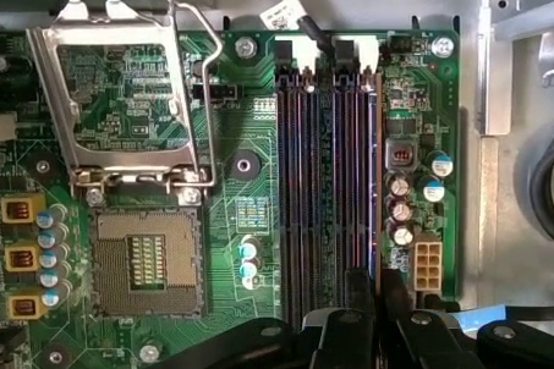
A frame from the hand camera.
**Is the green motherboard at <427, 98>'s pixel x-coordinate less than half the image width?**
no

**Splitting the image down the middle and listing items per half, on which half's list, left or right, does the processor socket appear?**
left

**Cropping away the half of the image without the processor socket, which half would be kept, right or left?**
left

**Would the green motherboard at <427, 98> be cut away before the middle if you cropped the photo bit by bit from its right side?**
yes

